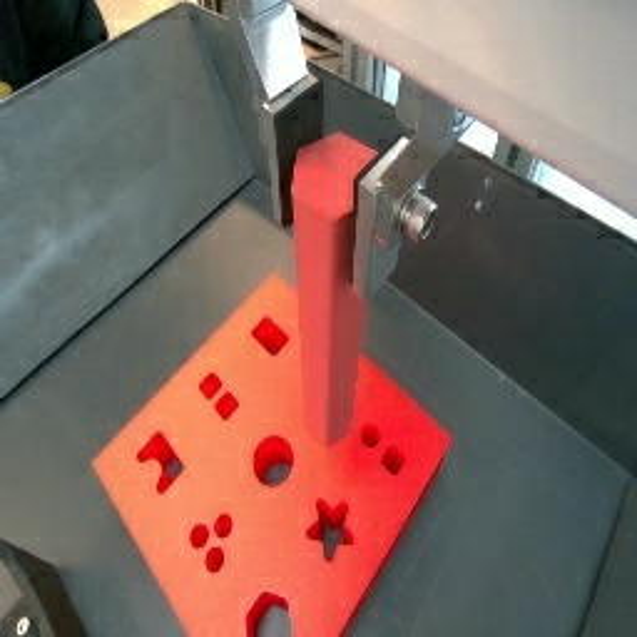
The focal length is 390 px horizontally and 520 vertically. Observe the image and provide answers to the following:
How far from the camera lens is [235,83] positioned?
0.525 metres

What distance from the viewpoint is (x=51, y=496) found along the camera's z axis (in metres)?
0.387

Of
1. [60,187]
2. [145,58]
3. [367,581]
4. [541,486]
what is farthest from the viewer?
[145,58]

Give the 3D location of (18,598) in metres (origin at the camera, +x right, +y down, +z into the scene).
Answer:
(-0.260, 0.187, 0.342)

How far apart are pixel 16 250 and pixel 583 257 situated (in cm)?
57.8

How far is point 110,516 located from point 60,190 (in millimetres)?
297

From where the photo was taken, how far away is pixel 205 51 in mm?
538

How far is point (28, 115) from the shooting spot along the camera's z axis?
444mm

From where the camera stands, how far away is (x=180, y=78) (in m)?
0.525

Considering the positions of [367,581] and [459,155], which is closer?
[367,581]

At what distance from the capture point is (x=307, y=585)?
29.6 cm

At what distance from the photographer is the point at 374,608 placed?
0.330m

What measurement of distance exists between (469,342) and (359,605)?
24.5 cm

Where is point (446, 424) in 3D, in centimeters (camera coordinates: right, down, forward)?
(14.1, 8.3, 40.3)

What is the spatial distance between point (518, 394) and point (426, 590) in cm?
18.7

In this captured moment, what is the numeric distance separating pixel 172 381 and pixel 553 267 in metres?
0.357

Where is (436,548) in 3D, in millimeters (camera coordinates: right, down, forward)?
(113, 157, 349)

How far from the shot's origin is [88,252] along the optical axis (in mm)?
483

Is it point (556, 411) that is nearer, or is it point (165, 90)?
point (556, 411)

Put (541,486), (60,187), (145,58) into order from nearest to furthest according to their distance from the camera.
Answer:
(541,486) < (60,187) < (145,58)

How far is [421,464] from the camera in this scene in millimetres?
335

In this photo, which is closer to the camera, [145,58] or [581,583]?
[581,583]

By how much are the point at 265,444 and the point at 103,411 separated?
0.663 ft
